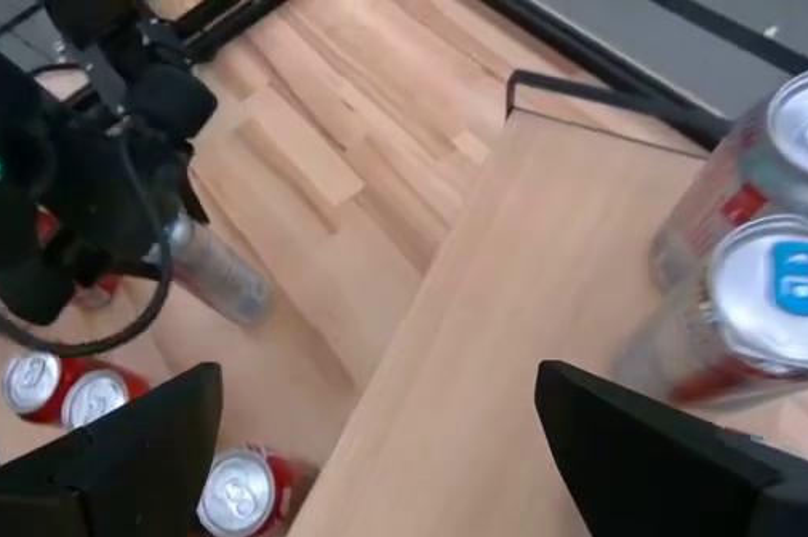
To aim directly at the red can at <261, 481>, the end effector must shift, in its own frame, down.
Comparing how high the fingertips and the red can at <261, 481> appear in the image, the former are higher.
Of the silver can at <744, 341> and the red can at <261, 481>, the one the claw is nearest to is the silver can.
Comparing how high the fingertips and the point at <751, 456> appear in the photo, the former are higher.
